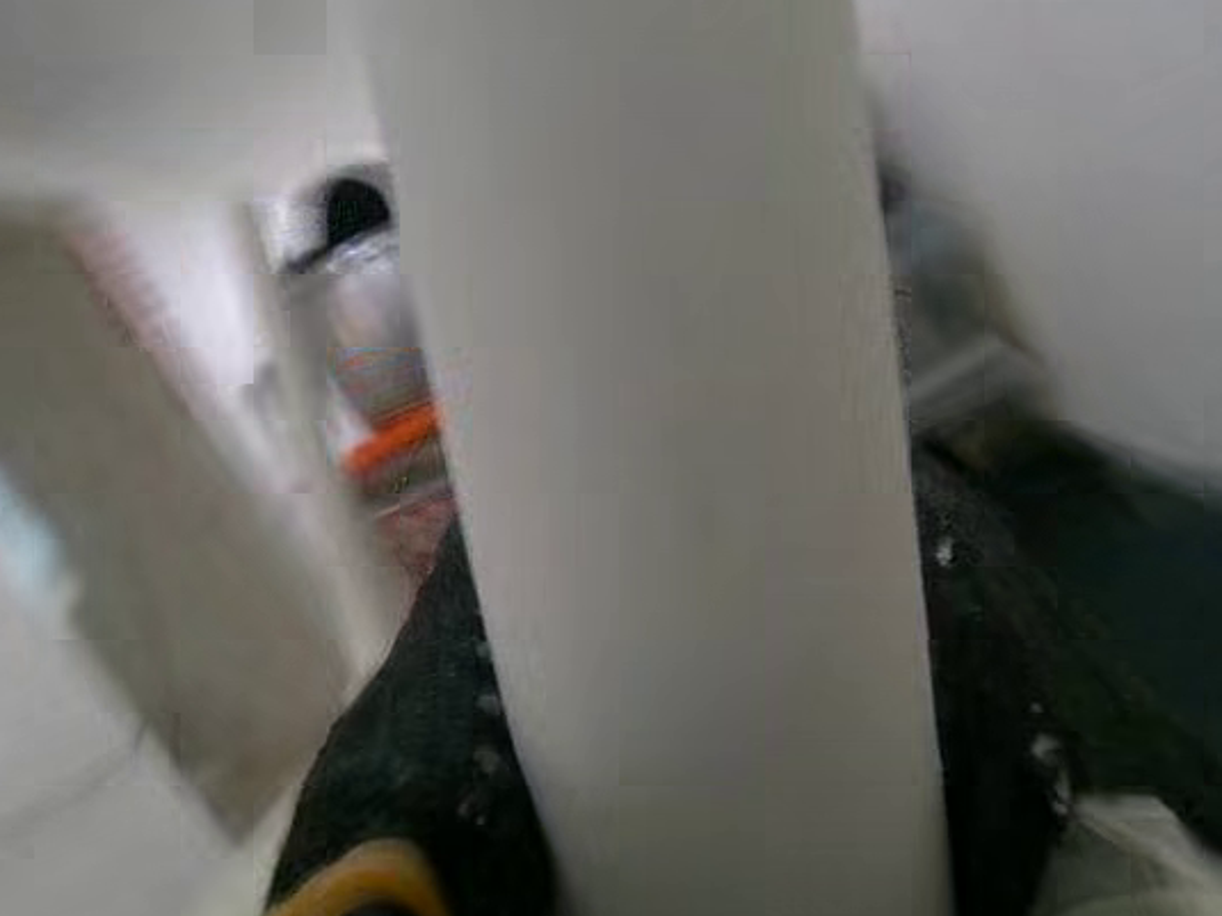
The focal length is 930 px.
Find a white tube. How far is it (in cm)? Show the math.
Location: (642, 238)
Edges: (457, 481), (901, 426)
Apparent size = √((901 − 457)² + (481 − 426)²) = 447 px
True size ≈ 3.0 cm
Distance = focal length × true size ÷ apparent size = 930 × 3.0 ÷ 447 = 6.2 cm
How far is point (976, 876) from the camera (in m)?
0.062
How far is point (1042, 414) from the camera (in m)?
0.851
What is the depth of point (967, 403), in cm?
85.2
